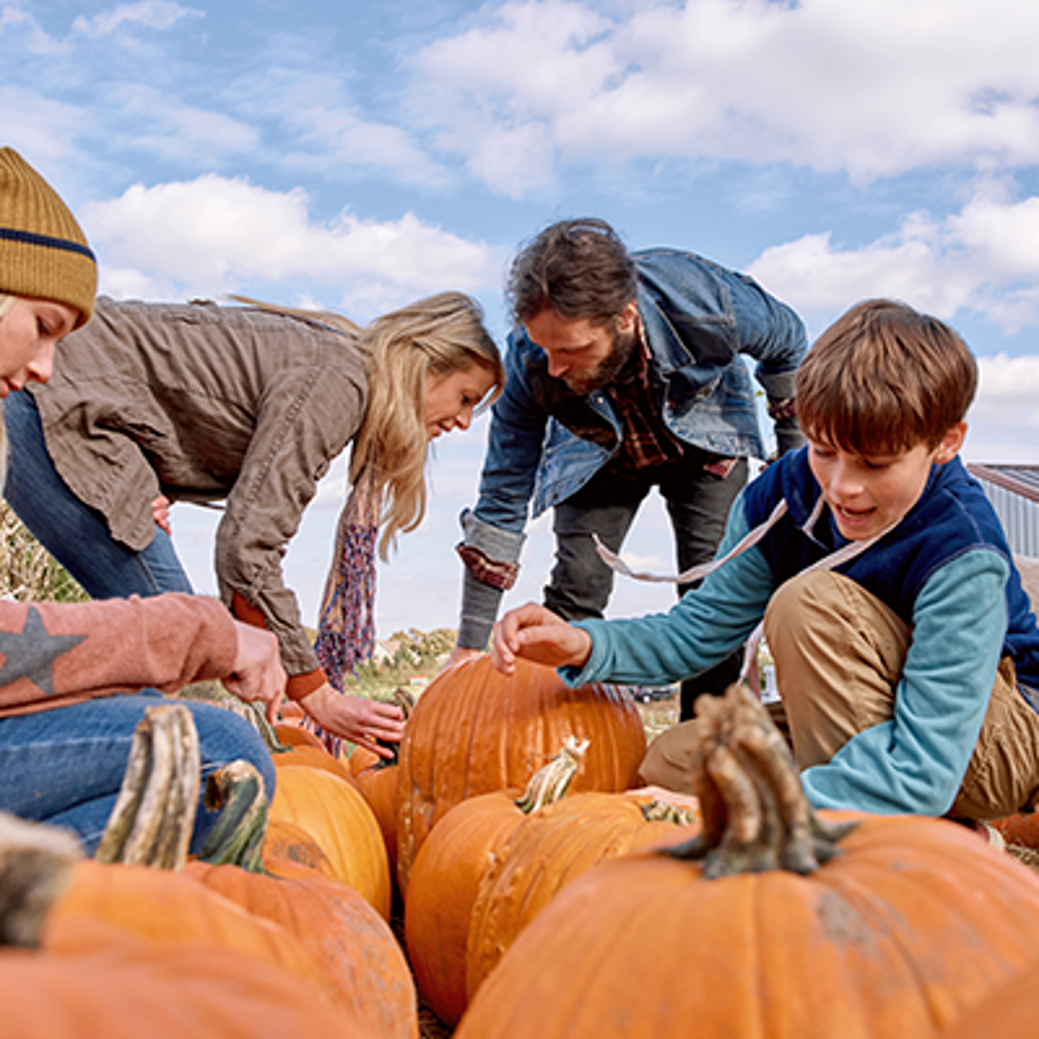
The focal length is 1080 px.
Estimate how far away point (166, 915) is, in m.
0.916
